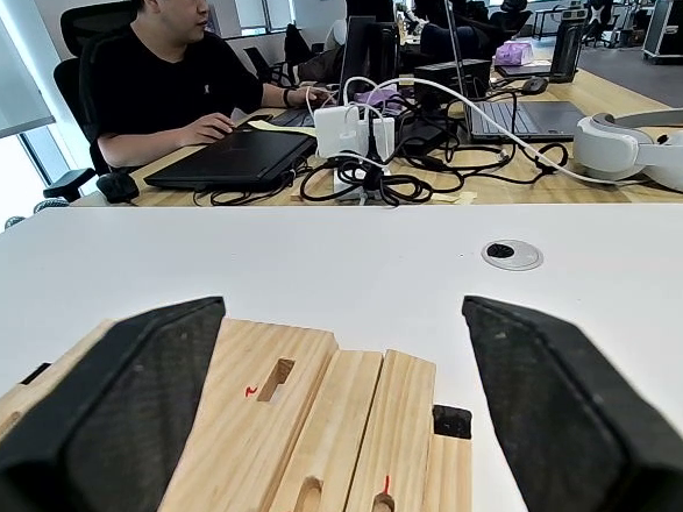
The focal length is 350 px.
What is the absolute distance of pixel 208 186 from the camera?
0.644 m

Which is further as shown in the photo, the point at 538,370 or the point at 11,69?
the point at 11,69

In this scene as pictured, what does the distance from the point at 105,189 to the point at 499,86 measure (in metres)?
1.222

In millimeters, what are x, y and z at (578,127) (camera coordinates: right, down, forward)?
(345, -186, 529)

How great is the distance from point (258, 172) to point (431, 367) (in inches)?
20.04

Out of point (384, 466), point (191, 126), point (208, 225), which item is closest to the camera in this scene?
point (384, 466)

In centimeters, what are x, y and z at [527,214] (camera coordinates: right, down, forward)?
(22.8, -5.0, 43.8)

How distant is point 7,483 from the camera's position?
4.2 centimetres

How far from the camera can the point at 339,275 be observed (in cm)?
36.8

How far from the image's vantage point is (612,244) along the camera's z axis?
14.32 inches

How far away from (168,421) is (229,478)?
0.132 m

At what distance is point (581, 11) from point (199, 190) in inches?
51.31

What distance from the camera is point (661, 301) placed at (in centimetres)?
28.8

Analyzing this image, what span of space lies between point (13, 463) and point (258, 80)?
56.35 inches

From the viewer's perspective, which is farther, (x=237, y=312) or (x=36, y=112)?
(x=36, y=112)

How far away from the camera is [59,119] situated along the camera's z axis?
4.862 ft

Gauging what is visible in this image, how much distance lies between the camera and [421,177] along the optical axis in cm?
60.7

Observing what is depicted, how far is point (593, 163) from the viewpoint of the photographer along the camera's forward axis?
0.497 meters

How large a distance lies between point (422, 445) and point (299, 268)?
0.244 meters

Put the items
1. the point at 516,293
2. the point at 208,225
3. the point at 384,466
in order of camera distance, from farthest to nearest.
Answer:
the point at 208,225
the point at 516,293
the point at 384,466

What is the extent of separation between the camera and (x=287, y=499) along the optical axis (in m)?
0.159

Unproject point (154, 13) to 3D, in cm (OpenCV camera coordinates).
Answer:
(-48.2, -62.2, 95.9)
